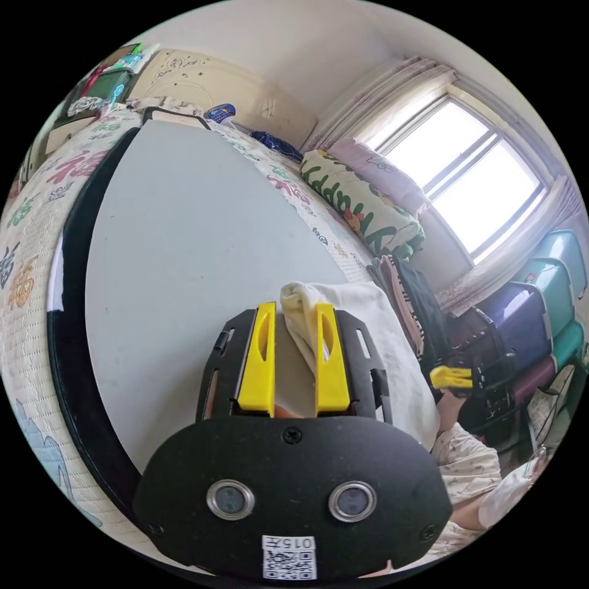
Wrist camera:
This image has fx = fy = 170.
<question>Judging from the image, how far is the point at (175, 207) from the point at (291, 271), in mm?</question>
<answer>about 242mm</answer>
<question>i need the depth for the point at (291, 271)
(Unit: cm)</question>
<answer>about 32.2cm</answer>
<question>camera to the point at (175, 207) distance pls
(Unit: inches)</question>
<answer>about 8.8in</answer>
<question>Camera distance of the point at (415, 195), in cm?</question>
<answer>about 90.7cm</answer>
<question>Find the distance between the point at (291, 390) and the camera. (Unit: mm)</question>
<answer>about 180mm</answer>
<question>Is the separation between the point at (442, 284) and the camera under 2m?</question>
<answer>yes</answer>
